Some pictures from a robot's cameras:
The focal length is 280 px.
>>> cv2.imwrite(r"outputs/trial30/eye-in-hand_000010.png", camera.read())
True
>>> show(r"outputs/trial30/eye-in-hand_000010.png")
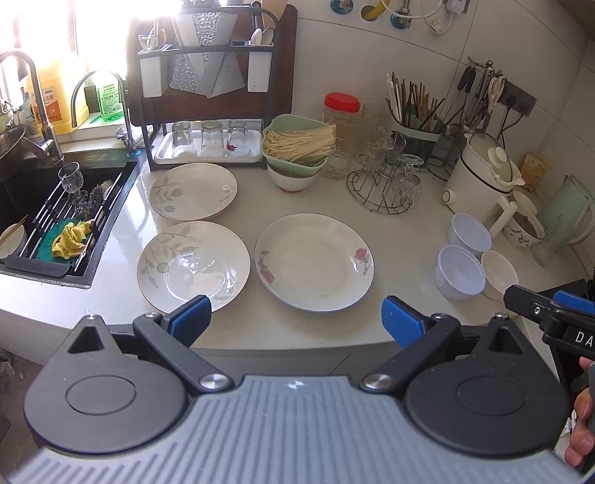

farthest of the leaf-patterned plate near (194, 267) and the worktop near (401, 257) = The worktop
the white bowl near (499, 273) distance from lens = 517 mm
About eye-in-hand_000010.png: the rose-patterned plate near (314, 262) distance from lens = 482 mm
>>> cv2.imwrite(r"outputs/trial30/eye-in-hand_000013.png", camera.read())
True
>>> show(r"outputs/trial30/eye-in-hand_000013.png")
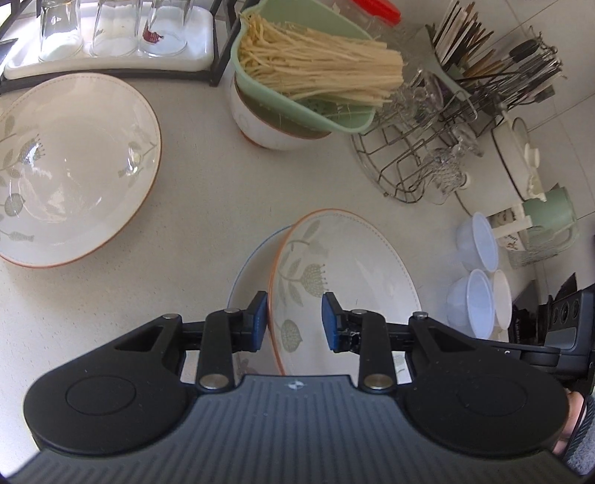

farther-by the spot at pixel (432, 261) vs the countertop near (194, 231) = 164 mm
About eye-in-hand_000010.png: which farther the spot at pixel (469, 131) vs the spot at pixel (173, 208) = The spot at pixel (469, 131)
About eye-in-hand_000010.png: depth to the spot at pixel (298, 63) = 606 mm
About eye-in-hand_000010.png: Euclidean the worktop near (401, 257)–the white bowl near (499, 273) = 266 mm
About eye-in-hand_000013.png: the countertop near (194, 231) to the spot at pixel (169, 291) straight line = 56 mm
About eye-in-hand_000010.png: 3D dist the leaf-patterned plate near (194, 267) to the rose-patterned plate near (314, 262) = 207 mm
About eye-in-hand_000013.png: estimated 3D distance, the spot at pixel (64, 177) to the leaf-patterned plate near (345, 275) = 253 mm
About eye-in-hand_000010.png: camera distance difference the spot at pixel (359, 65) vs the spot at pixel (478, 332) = 533 mm
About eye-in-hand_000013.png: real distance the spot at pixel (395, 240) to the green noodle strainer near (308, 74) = 242 mm
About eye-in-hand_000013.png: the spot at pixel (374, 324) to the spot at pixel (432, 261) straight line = 349 mm
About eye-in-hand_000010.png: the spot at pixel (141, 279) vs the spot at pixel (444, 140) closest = The spot at pixel (141, 279)
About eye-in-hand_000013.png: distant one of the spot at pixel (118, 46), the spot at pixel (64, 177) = The spot at pixel (118, 46)
